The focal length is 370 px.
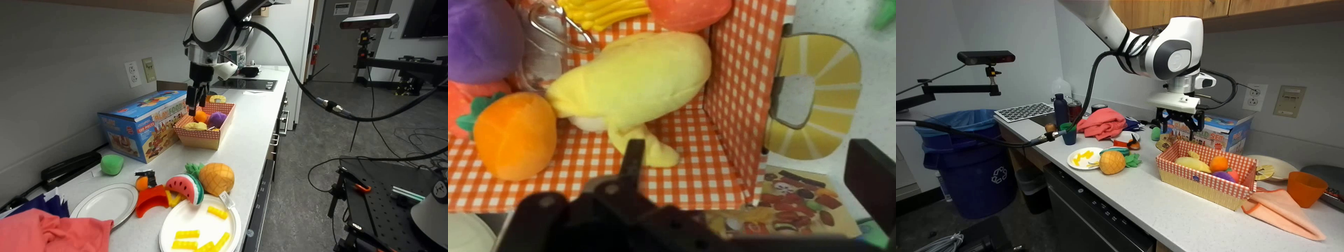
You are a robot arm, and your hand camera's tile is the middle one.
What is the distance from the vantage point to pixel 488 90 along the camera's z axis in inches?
10.22

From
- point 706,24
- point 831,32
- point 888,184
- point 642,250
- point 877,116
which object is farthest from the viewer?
point 877,116

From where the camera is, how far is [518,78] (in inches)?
11.32

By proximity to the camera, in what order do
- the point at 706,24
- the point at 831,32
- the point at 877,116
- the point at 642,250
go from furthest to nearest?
the point at 877,116 → the point at 831,32 → the point at 706,24 → the point at 642,250

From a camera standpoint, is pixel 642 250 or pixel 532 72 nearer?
pixel 642 250

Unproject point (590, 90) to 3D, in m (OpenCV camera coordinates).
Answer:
(-0.056, -0.024, 0.251)

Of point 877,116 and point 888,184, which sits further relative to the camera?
point 877,116

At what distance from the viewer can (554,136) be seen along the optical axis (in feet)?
0.869

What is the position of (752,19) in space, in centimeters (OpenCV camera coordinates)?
(4.8, -6.3, 21.7)

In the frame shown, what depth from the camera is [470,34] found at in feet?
0.702

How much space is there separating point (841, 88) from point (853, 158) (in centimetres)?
5.6

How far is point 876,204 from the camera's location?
0.137 metres

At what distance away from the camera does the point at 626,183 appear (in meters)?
0.121

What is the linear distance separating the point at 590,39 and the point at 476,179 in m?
0.128

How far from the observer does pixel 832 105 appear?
7.96 inches

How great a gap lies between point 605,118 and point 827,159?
23.3 centimetres

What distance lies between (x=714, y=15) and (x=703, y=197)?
0.122m

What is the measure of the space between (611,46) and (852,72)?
0.160 meters

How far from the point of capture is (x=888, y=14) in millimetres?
271

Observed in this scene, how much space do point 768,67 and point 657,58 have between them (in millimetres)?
72

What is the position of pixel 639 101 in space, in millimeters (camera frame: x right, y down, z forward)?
(-21, -16, 245)

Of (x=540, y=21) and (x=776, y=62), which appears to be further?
(x=540, y=21)

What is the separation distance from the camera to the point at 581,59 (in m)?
0.288
